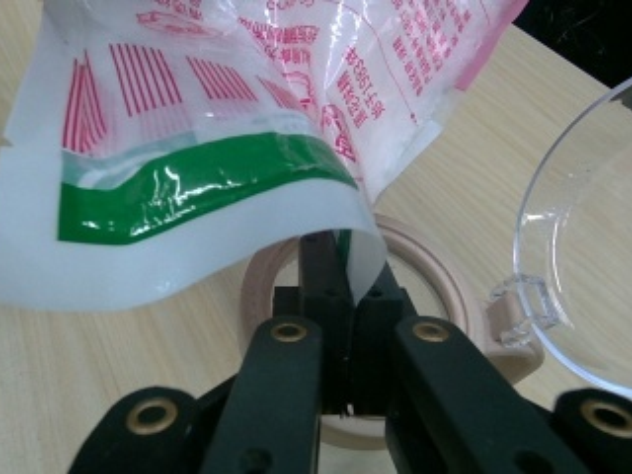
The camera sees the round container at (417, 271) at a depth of 15.8 centimetres.
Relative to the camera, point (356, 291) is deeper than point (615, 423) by 2.7 centimetres.
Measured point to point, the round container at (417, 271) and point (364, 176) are 4.3 centimetres apart.
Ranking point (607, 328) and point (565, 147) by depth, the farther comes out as point (607, 328).
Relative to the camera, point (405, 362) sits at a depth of 6.9 centimetres.
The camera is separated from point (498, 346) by 14.2 centimetres.
